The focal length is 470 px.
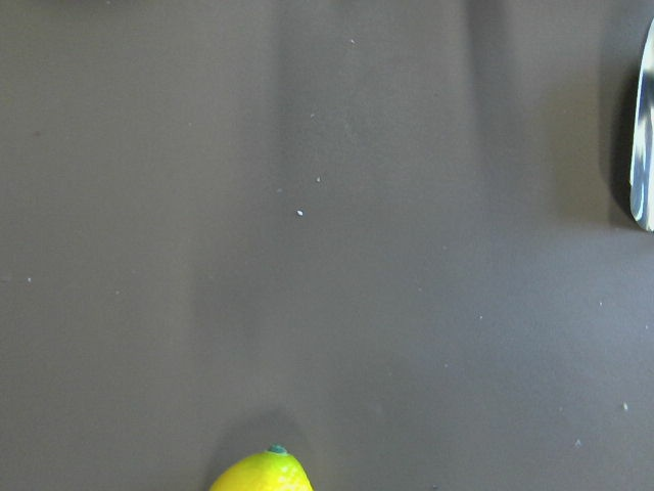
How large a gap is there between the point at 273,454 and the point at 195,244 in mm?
126

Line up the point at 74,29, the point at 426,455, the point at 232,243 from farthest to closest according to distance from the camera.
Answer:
the point at 74,29
the point at 232,243
the point at 426,455

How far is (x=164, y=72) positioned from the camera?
12.03 inches

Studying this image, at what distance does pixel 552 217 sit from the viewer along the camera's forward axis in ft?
0.899

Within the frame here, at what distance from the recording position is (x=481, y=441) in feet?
0.825

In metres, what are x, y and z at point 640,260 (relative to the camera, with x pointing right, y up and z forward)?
(0.177, -0.009, 0.267)

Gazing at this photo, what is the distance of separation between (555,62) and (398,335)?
7.70 inches

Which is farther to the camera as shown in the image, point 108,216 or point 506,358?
point 108,216

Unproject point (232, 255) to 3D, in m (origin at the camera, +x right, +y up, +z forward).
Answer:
(-0.057, -0.007, 0.279)

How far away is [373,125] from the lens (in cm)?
29.1

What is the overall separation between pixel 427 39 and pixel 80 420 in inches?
12.13

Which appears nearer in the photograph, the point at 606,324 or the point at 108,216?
the point at 606,324

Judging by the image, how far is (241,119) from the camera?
296 millimetres

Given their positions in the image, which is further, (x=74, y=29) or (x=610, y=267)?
(x=74, y=29)

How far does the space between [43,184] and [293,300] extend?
0.173 m

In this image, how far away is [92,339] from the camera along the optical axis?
0.894 ft

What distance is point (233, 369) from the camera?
0.870ft

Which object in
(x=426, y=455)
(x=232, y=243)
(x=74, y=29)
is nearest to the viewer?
(x=426, y=455)

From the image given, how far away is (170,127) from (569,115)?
246mm

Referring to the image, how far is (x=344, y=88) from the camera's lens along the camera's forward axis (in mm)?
297

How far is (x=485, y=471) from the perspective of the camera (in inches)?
9.78

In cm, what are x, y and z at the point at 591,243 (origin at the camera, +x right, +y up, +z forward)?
(15.0, 0.0, 27.0)

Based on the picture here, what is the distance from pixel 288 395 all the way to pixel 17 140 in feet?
0.769
